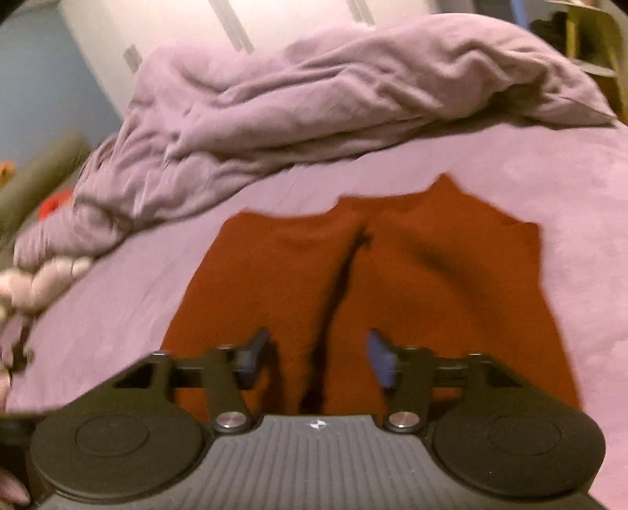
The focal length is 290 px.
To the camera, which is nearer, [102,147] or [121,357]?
[121,357]

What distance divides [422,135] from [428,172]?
0.331 ft

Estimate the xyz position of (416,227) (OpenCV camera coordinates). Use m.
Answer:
(0.068, -0.025, 0.193)

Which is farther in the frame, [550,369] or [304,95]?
[304,95]

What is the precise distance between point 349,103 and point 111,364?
49.6 cm

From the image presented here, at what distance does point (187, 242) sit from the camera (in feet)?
1.505

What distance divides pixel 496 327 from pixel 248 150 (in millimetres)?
468

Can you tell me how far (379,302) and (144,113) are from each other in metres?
0.963

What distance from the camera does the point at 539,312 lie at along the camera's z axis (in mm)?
126

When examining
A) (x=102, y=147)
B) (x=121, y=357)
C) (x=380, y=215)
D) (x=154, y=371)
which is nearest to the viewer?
(x=154, y=371)

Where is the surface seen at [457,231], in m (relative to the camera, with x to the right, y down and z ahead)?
(0.095, -0.022, 0.183)

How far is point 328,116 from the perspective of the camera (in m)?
0.389

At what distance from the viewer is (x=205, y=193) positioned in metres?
0.515

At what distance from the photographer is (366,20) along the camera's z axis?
53.75 inches

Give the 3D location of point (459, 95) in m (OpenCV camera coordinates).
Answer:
(0.186, -0.221, 0.305)

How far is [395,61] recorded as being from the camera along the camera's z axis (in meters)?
0.326

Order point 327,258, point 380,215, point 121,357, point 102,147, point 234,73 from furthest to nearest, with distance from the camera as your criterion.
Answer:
point 102,147
point 234,73
point 121,357
point 380,215
point 327,258

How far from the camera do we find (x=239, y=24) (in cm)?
136.4

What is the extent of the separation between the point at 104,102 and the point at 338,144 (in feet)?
8.025

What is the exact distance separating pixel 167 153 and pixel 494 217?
0.673 metres

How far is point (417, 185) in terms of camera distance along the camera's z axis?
302mm

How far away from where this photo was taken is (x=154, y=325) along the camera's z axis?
331 millimetres

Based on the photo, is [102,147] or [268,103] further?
[102,147]
